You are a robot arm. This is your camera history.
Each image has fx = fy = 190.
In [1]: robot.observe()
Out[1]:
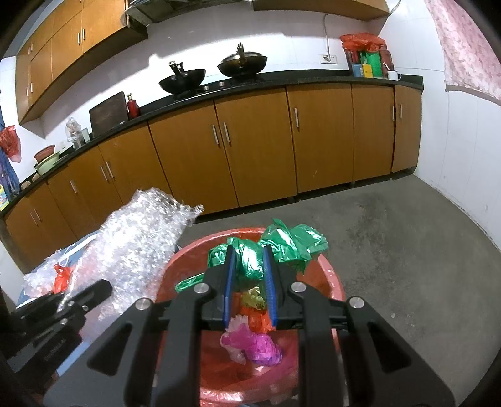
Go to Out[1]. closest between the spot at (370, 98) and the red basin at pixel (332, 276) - The red basin at pixel (332, 276)
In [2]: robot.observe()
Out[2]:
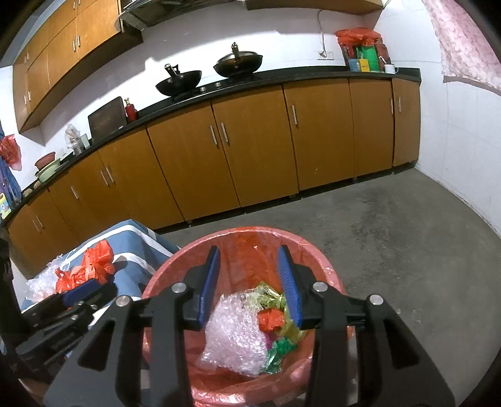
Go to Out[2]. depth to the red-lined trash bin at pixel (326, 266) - 0.227 m
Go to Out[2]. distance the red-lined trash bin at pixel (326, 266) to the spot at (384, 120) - 1.246 m
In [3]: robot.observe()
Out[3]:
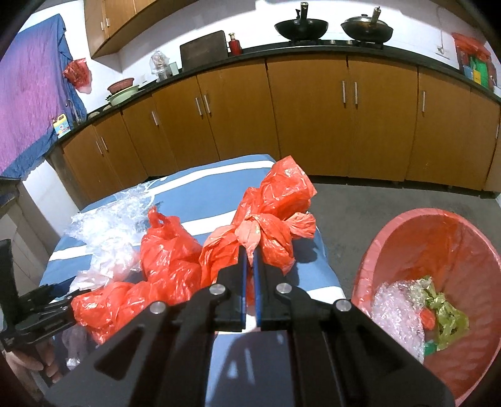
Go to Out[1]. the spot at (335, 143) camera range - 1.031 m
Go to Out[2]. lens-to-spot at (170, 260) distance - 0.297 m
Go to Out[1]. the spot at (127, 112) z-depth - 1.226 m
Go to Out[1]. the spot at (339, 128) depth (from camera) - 0.978 m
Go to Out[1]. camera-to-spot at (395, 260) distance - 0.679 m
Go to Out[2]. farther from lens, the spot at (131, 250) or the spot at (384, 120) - The spot at (384, 120)
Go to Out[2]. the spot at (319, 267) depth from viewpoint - 0.232 m
